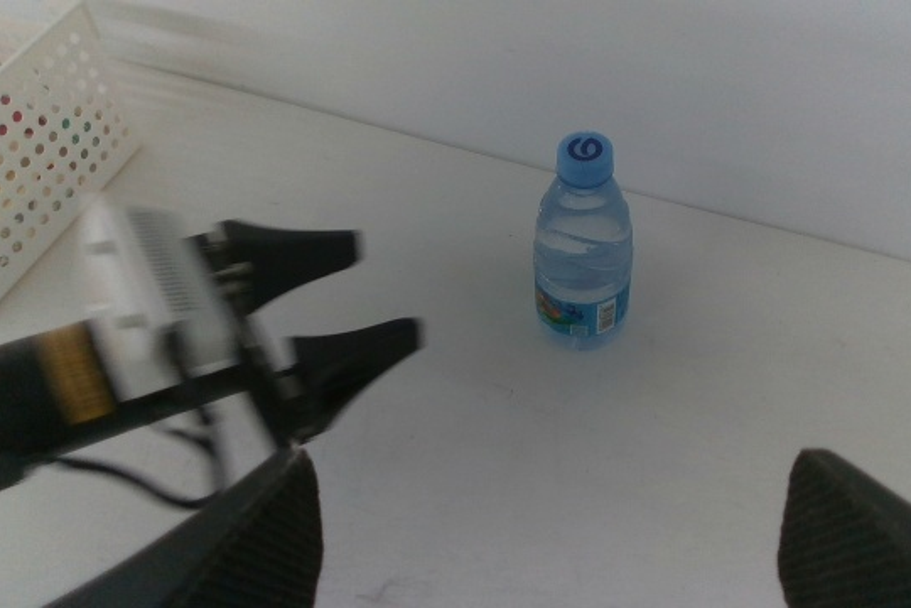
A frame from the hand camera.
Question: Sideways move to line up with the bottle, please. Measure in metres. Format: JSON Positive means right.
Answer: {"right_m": 0.03}

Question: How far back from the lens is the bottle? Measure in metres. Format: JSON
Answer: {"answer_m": 0.45}

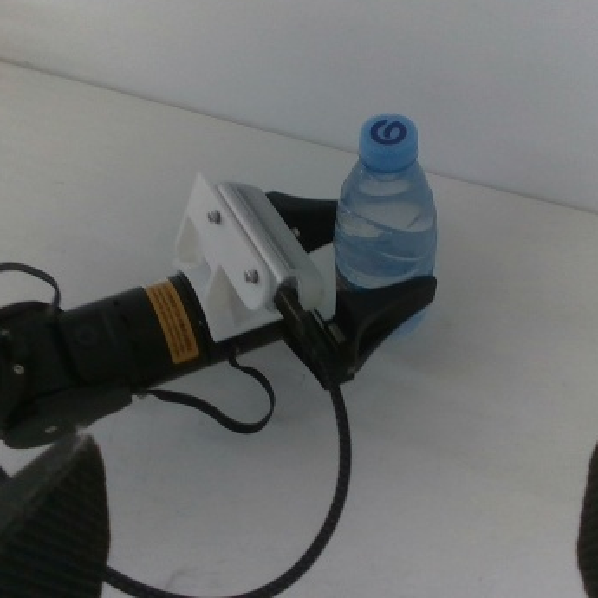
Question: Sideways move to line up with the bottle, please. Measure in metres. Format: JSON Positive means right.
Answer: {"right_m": 0.04}

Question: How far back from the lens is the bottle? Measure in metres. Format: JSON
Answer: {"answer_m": 0.44}

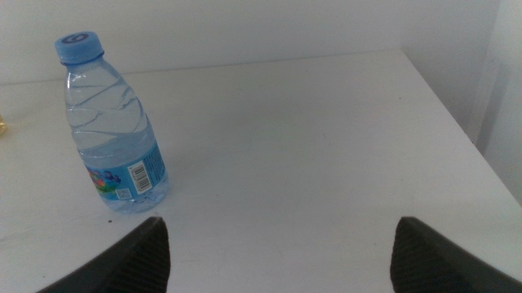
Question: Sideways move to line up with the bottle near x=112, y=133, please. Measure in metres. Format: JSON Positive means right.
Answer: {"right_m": -0.13}

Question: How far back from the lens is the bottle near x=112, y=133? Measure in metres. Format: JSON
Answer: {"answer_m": 0.31}

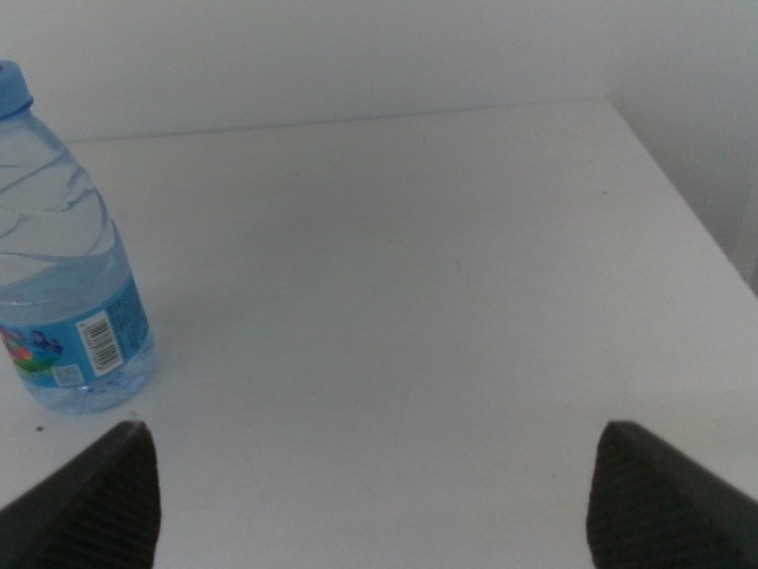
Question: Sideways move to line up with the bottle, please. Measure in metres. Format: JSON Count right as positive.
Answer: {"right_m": -0.13}

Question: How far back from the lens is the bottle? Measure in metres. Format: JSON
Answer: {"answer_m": 0.30}

